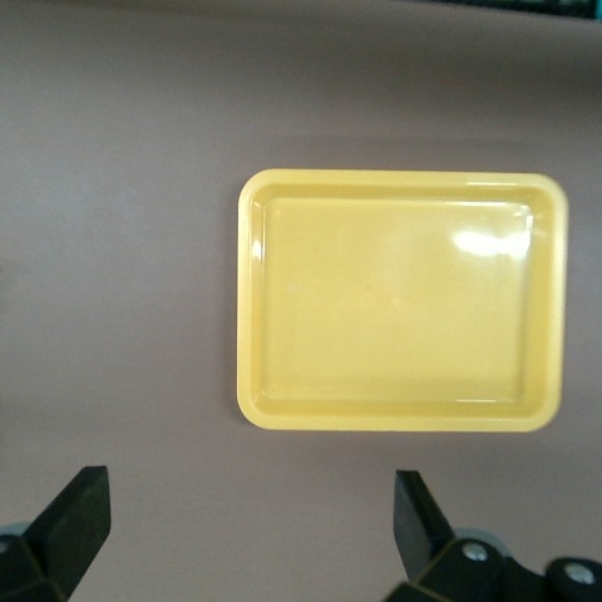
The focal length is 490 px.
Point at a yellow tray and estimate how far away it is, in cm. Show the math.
Position in the image: (401, 179)
Edge pixels: (238, 298), (565, 304)
Size in the image = √((565 - 238)² + (304 - 298)²) = 327 px
Physical size ≈ 33.8 cm
Depth = focal length · physical size / size in the image = 490 · 33.8 / 327 = 50.6 cm
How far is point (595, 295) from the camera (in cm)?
52.1
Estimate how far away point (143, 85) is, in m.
0.51
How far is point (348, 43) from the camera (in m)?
0.51
